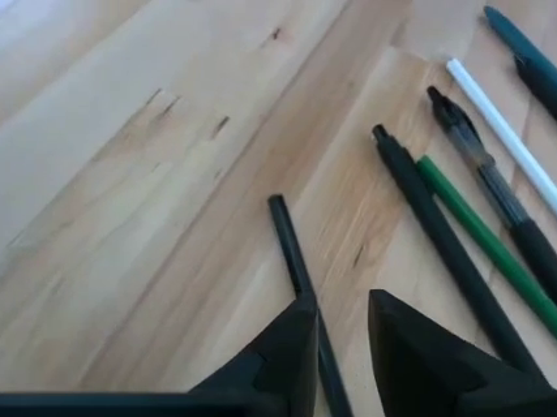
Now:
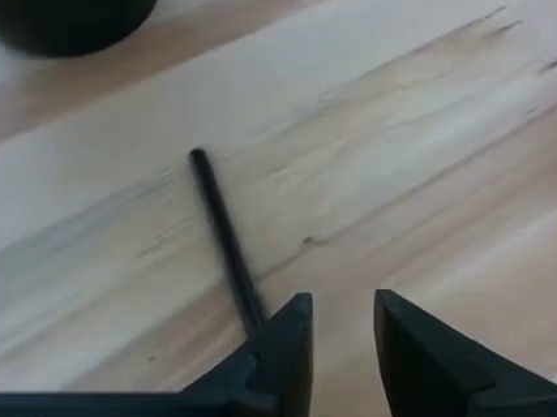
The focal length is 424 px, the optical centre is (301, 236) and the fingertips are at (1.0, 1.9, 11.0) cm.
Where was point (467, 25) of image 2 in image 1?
[132, 118]
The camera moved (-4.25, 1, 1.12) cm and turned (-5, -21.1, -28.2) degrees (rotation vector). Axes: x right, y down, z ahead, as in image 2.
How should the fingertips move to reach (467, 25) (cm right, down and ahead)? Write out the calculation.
Match in image 1: (132, 118)
Lens distortion: small
With the camera's turn undone = (132, 118) rotated by (5, 21.1, 28.2) degrees = (370, 57)
Shift in x = 370 − 467 = -97 px
Pixels from centre = 370 − 301 = 69 px
Depth = (focal length × move right − pixels from centre × move ahead) ÷ shift = (424 × (-4.25) − 69 × 1.12) ÷ (-97) = (-1802 − 77.28) ÷ (-97) = -1879.28 ÷ (-97) = 19.4 cm
Right of the camera ≈ 7.7 cm
Down from the camera ≈ -9.8 cm
From the fingertips = (right, down, depth) − fingertips = (7.7, -9.8, 19.4) − (1.0, 1.9, 11.0) = (6.7, -11.7, 8.4) cm
Between the fingers? no
